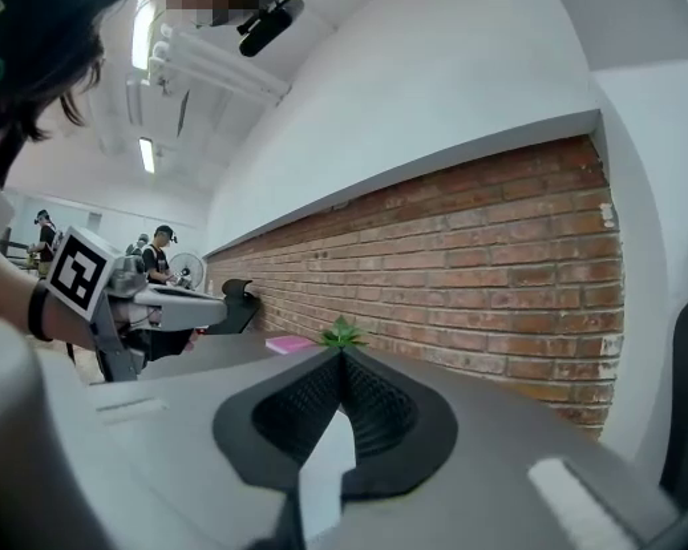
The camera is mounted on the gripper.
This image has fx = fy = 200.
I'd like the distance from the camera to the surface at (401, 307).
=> 0.67 meters.
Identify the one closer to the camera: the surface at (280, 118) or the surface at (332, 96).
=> The surface at (332, 96).
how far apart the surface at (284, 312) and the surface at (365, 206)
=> 0.83 meters.
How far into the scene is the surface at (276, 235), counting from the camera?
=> 1.42 meters.
